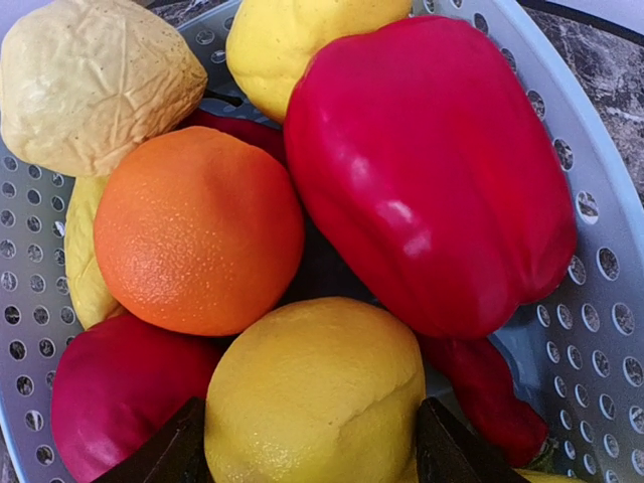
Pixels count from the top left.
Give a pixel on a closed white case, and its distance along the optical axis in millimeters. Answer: No closed white case in view, so I can't say.
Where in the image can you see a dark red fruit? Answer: 116,393
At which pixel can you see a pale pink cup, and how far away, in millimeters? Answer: I don't see the pale pink cup anywhere in the frame.
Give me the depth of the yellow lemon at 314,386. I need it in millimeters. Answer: 78mm
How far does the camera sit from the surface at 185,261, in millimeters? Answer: 89mm
